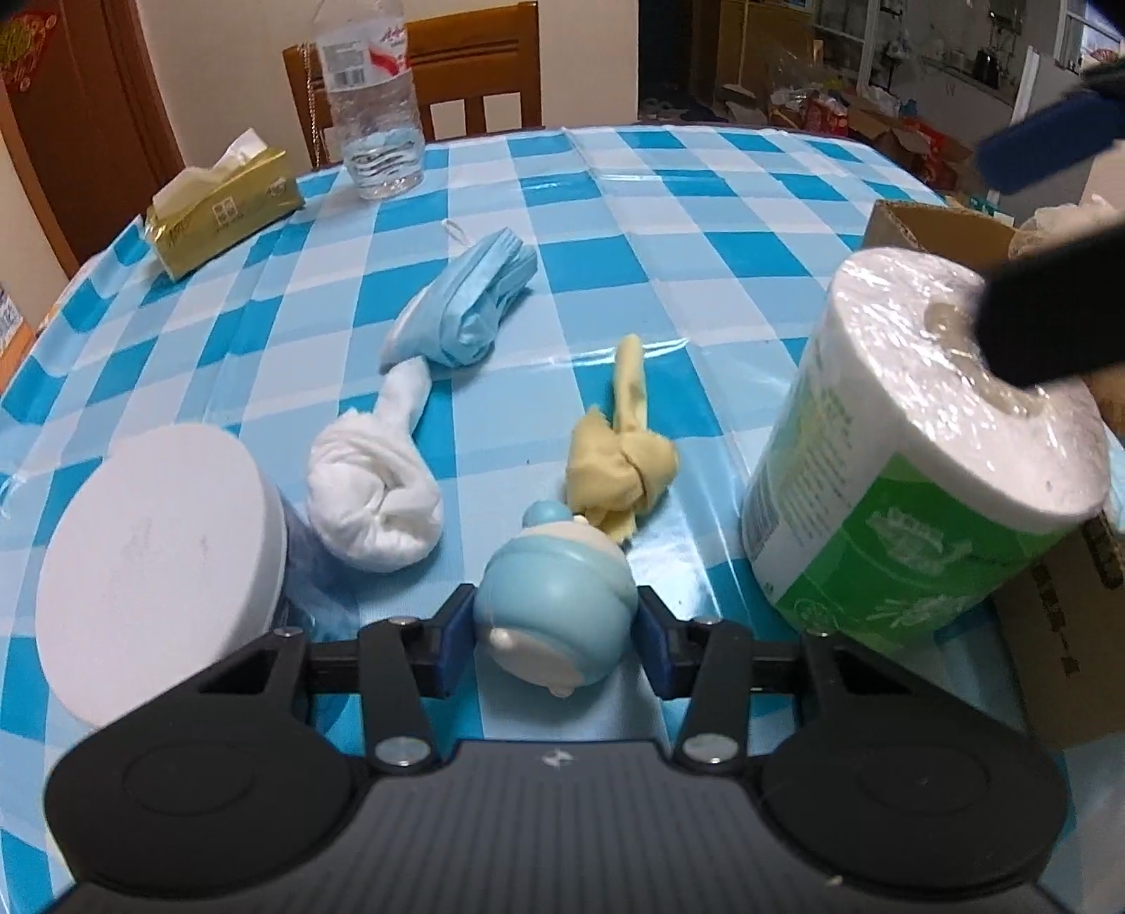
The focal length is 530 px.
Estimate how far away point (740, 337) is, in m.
0.252
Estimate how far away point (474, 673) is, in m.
0.162
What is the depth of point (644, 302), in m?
0.269
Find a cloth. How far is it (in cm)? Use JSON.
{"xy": [373, 490], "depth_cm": 17.2}
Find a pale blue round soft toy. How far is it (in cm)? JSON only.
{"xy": [556, 595], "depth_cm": 12.2}
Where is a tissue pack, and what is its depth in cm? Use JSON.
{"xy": [259, 192], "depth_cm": 34.0}
